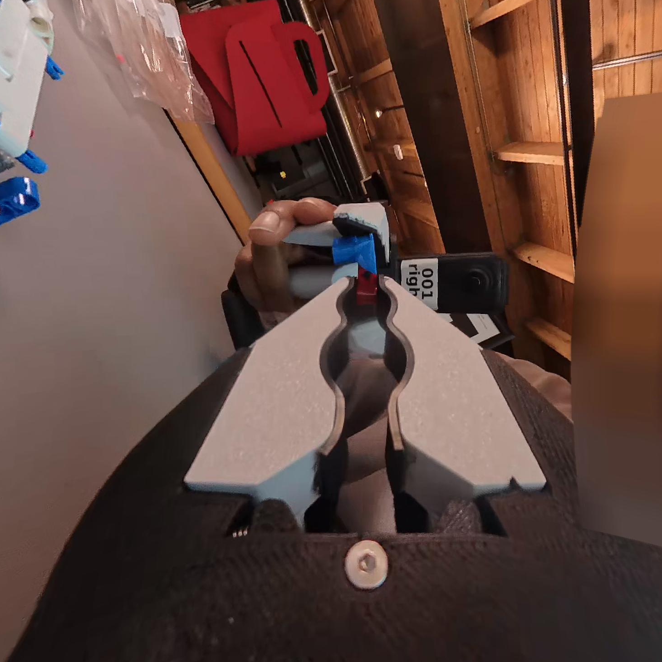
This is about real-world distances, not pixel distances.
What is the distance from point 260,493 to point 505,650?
41mm

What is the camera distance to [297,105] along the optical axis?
0.903 metres

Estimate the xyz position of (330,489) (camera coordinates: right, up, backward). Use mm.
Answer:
(2, -128, -306)

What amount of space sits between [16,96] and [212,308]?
21.6cm

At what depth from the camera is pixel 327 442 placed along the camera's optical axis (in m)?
0.073

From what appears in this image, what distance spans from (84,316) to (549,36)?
13.731ft

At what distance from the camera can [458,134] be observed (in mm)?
3858

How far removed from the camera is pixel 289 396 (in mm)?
84

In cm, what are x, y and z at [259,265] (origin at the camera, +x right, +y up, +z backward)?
(-4.2, 4.2, -23.1)

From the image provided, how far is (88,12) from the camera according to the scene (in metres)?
0.336

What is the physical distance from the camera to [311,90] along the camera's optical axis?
905 mm

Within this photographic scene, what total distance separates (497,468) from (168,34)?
25.02 inches

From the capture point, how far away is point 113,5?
0.354 meters

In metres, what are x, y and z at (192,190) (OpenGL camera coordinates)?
(-0.171, 0.181, -0.479)

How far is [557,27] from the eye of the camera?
7.581ft

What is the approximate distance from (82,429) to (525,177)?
4.775 meters

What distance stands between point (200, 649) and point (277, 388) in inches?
1.84

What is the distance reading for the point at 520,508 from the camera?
0.060 metres
